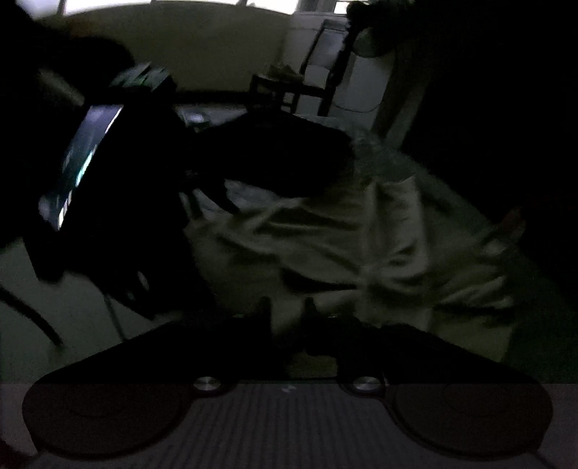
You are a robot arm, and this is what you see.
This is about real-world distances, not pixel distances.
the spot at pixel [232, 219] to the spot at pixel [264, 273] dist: 88 mm
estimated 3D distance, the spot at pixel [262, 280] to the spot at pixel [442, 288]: 229 mm
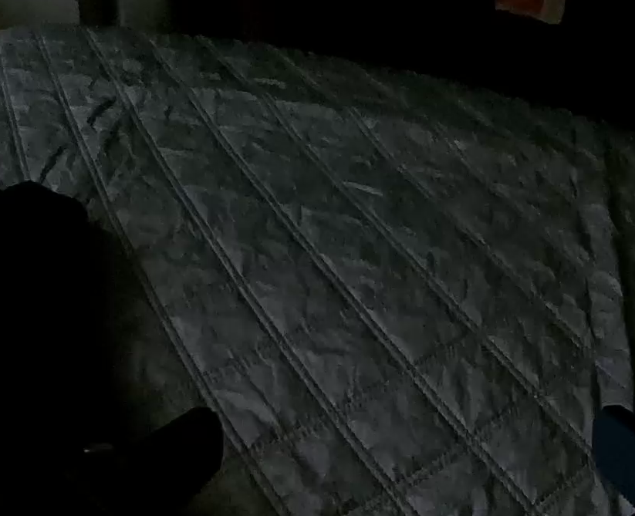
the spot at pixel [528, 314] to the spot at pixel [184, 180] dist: 248 mm
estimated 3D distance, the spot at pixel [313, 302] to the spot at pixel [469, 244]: 112 mm
